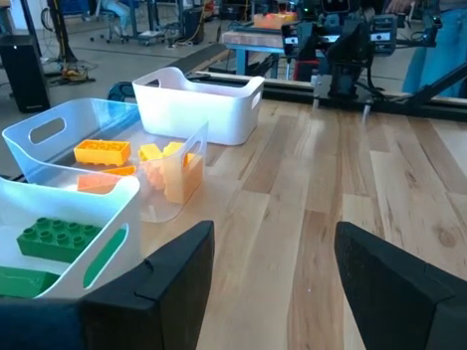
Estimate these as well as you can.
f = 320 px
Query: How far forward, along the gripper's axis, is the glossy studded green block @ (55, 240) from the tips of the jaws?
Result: The fingertips would come level with the glossy studded green block @ (55, 240) after a forward move of 0.153 metres.
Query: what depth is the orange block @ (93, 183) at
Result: In camera coordinates, the orange block @ (93, 183) has a depth of 0.332 metres.
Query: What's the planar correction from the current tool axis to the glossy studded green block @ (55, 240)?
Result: In the wrist camera view, aligning the jaws with the glossy studded green block @ (55, 240) takes a move of 0.185 metres left and 0.091 metres down.
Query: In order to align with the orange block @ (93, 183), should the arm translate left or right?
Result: The side of the gripper that the orange block @ (93, 183) is on is the left.
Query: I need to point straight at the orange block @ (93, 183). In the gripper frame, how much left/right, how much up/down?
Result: The sideways and vertical offset from the gripper's axis to the orange block @ (93, 183) is 0.174 metres left and 0.060 metres down.
